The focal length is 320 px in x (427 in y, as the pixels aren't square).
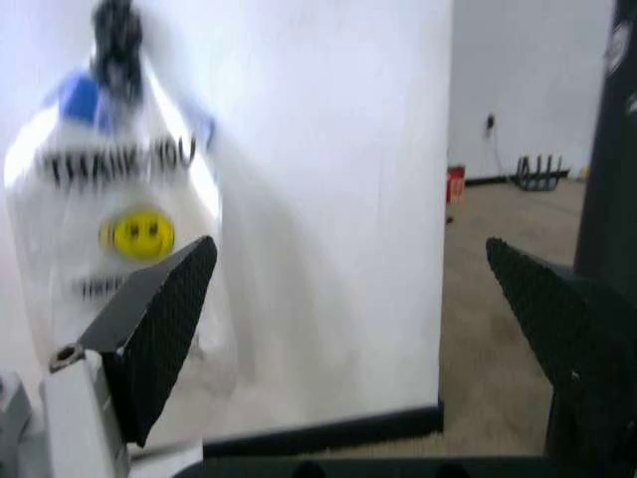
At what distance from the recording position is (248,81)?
515 millimetres

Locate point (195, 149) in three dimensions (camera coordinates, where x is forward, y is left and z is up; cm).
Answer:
(47.9, 17.5, 10.3)

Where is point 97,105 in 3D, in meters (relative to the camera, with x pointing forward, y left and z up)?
(0.467, 0.314, 0.150)

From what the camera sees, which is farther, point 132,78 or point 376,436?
point 376,436

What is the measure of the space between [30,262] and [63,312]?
7.1 cm

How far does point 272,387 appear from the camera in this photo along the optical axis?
0.635m

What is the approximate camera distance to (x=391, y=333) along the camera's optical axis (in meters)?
0.633

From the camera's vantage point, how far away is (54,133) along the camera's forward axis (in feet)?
1.524

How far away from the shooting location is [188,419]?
643 millimetres

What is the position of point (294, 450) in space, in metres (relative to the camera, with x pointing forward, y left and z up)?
(0.666, 0.041, -0.320)

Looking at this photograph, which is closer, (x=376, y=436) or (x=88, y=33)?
(x=88, y=33)

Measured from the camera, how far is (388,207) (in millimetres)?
579

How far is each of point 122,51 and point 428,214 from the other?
52.1 cm

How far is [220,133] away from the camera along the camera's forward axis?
1.719ft

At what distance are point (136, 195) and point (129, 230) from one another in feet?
0.147

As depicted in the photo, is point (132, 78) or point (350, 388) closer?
point (132, 78)

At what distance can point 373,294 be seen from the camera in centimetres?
61.2

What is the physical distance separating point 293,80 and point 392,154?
0.631 ft

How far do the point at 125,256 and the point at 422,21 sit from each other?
0.552 m

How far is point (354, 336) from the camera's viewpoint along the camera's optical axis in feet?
2.054

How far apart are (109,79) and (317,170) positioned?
0.321m
